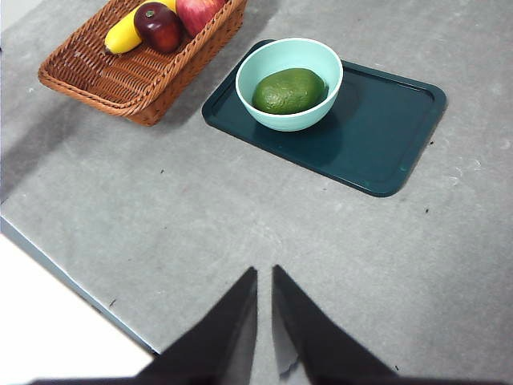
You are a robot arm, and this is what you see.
Suppose the dark tray @ column 385, row 120 moved straight down the image without any sideways drift. Would it end up in the right half of the frame?
yes
In a per-half count of items, which half's total, left or right, does the dark tray @ column 385, row 120 add to?
right
